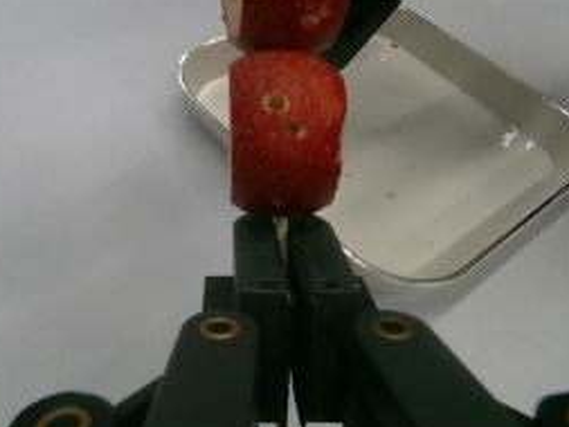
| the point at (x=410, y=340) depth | 0.069m. |
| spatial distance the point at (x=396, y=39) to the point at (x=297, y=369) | 0.248m. |
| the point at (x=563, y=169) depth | 0.239m. |
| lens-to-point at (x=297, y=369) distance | 0.082m. |
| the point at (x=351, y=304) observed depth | 0.077m. |
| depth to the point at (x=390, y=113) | 0.247m. |
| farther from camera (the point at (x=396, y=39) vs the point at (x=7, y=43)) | The point at (x=396, y=39). |
